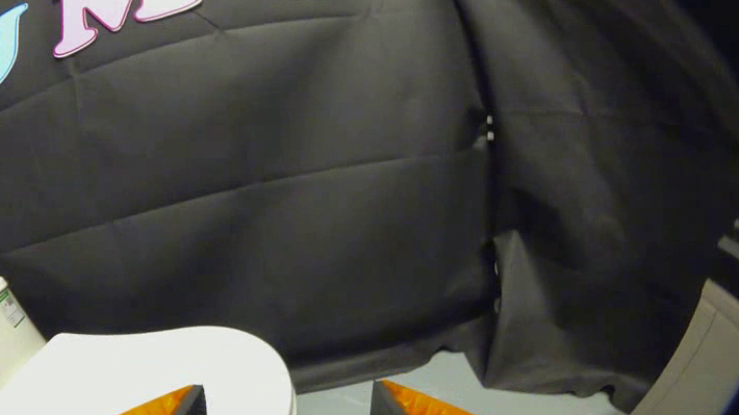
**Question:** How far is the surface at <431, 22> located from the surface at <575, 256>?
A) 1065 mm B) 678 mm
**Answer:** B

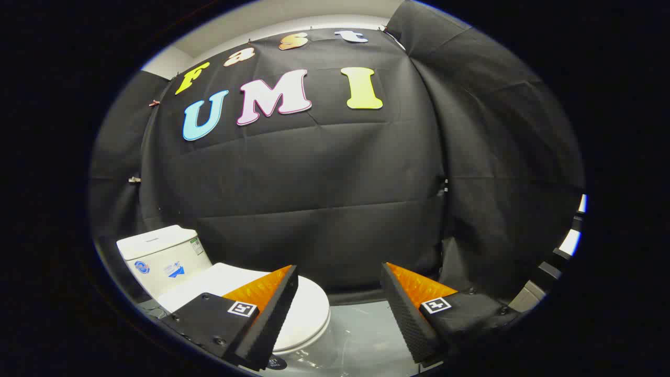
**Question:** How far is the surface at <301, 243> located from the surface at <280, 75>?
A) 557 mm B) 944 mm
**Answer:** B

